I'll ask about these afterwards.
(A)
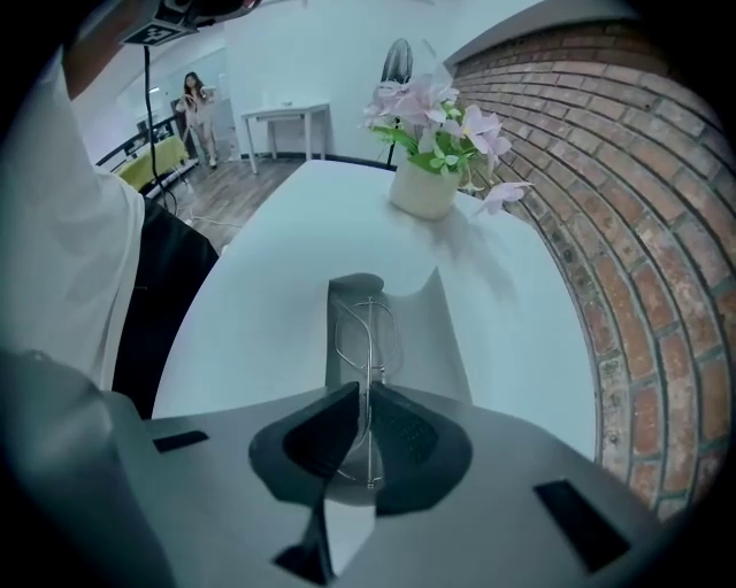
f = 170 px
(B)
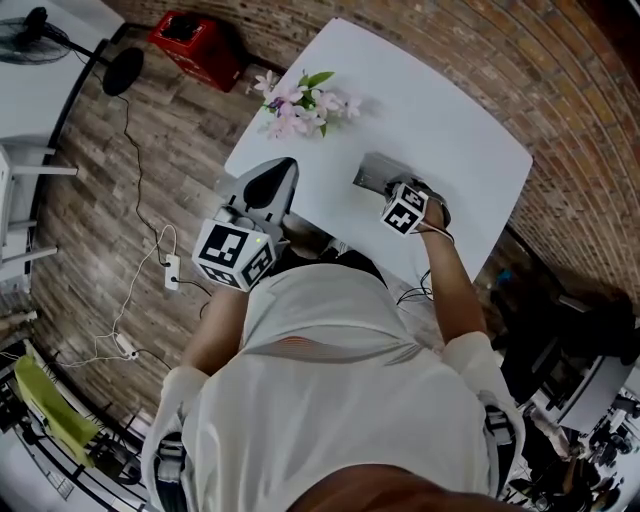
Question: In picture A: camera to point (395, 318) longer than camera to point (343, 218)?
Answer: Nope.

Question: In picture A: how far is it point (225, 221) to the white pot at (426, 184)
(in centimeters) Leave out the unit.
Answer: 161.9

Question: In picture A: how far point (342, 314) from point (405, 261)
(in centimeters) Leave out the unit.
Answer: 9.9

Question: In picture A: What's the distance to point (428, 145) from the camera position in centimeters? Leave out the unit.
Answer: 16.7

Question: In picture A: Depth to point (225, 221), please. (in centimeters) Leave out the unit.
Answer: 114.0

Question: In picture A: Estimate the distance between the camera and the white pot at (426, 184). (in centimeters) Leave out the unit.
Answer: 21.5

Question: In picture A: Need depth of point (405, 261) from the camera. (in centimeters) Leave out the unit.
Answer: 19.9

